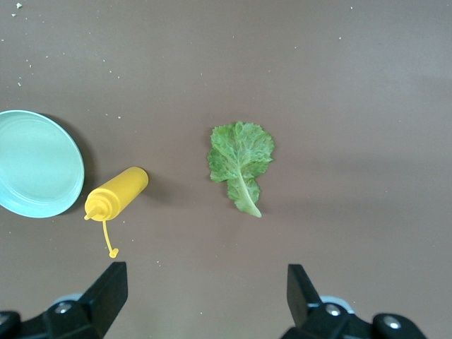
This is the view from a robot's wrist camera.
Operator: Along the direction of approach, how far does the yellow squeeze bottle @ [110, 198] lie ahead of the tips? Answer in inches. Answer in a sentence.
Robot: In the pointing direction, the distance still to close between the jaws and the yellow squeeze bottle @ [110, 198] is 8.2 inches.
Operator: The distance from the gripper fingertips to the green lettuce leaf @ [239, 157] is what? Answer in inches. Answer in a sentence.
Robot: Distance from the claw tips to the green lettuce leaf @ [239, 157] is estimated at 12.7 inches.
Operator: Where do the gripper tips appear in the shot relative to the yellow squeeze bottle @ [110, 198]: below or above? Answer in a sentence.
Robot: The gripper tips appear below the yellow squeeze bottle @ [110, 198] in the shot.
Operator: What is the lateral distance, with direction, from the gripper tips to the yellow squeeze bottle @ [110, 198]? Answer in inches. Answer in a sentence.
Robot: The arm's lateral step to align the jaws with the yellow squeeze bottle @ [110, 198] is 5.8 inches left.
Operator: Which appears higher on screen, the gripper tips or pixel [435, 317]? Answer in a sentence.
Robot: The gripper tips are higher in the shot.
